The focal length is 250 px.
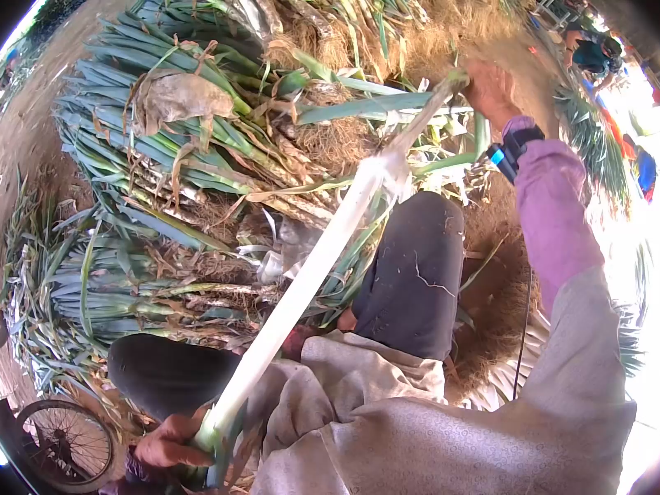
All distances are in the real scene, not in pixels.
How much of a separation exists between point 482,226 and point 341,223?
2.502ft

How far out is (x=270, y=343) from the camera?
0.219 meters

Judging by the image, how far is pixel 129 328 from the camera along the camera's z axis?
21.82 inches

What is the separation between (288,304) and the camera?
226mm

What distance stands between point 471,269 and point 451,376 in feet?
1.213

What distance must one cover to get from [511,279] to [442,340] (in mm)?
592

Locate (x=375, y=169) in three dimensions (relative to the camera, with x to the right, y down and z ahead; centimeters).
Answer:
(4.5, -7.6, 23.8)

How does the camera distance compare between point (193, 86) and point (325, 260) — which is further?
point (193, 86)

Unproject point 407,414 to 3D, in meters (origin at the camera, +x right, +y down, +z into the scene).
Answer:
(0.082, 0.174, 0.216)

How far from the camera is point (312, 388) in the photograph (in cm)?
32.5

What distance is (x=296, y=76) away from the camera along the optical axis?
18.66 inches

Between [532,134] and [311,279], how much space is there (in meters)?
0.334

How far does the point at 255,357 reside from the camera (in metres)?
0.216

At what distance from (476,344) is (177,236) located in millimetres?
995

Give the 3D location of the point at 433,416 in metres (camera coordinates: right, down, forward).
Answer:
(0.100, 0.160, 0.189)

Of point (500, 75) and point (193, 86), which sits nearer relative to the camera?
point (500, 75)

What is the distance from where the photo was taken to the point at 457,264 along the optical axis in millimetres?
385

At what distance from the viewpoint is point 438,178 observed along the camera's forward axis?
24.81 inches

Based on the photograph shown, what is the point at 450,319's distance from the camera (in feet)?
1.235

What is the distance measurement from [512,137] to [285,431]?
0.500 m
